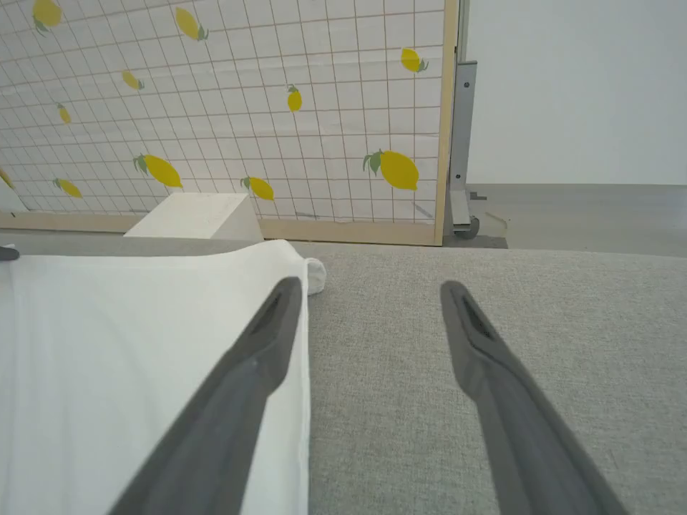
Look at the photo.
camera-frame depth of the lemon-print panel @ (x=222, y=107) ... 74.8 cm
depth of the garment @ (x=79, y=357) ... 23.0 cm
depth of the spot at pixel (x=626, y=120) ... 72.5 cm
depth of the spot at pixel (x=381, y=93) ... 65.5 cm
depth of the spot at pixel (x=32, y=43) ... 74.7 cm
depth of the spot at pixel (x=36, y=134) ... 91.2 cm
